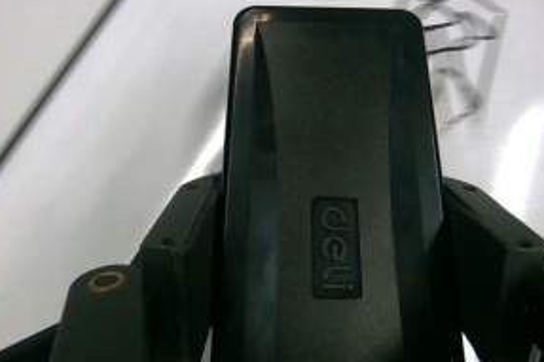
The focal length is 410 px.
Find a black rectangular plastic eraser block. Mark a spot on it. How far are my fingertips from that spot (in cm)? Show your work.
Where the fingertips would meet: pixel (327, 203), depth ≈ 11.2 cm
Black rectangular plastic eraser block: pixel (336, 332), depth ≈ 7.0 cm
Ahead = object depth − fingertip depth = 7.0 − 11.2 = -4.2 cm
Right of the fingertips ≈ -0.2 cm
Down from the fingertips ≈ 2.0 cm
Total distance = √(ahead² + right² + down²) = √((-4.2)² + (-0.2)² + 2.0²) = 4.7 cm
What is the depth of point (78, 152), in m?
0.126
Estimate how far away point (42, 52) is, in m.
0.142
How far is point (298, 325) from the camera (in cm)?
7.0
